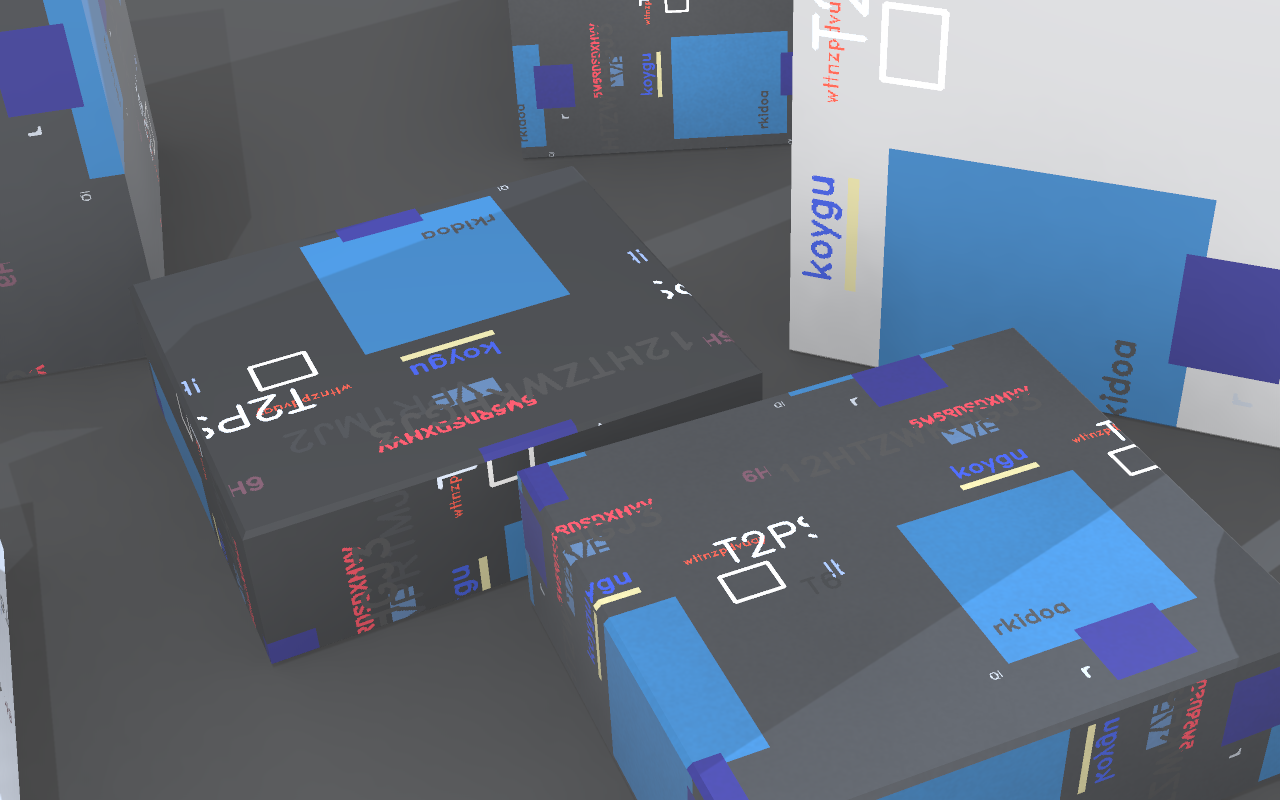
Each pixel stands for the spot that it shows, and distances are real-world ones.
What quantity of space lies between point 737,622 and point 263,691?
0.252 feet

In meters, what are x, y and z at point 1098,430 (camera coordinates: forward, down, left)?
(0.260, 0.004, -0.067)

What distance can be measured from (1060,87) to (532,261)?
0.09 meters

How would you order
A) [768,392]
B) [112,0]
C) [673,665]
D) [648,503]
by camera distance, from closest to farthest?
[673,665] < [648,503] < [768,392] < [112,0]

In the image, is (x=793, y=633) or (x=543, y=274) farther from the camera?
(x=543, y=274)

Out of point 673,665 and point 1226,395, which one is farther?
point 1226,395

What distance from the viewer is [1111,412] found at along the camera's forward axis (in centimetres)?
30.6

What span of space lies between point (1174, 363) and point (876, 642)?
9.7 cm

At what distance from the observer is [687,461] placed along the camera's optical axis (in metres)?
0.26

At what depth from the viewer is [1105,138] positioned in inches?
10.89

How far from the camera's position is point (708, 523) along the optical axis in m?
0.25

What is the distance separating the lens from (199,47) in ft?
1.43

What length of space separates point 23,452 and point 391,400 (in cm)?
7.9

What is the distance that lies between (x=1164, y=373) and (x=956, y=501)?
6.8 cm

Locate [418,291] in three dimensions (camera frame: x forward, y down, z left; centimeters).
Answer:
(29.9, -1.8, 3.7)

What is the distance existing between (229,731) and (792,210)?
12.7 centimetres

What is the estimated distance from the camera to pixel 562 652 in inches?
10.33

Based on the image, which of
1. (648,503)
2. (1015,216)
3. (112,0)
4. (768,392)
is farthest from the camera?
(112,0)

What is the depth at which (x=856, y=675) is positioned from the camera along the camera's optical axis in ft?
0.73

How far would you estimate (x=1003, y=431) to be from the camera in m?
0.26

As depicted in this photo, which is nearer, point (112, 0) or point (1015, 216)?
point (1015, 216)

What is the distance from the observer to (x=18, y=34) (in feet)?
0.95

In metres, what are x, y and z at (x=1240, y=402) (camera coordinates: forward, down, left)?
(0.295, 0.000, -0.099)
